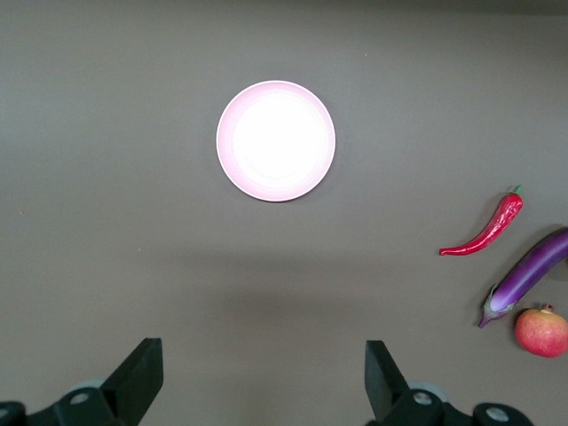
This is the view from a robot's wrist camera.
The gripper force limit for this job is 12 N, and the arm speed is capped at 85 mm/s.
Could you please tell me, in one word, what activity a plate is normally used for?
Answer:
Eating
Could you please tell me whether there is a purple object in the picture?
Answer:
Yes, there is a purple object on the right side of the picture.
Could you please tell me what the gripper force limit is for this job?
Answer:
The gripper force limit for this job is 12 N.
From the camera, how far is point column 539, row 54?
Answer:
22.4 inches
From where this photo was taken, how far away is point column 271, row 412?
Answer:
25.4 inches
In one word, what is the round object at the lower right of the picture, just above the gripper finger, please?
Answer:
Pomegranate
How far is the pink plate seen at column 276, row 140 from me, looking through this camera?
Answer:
23.0 inches
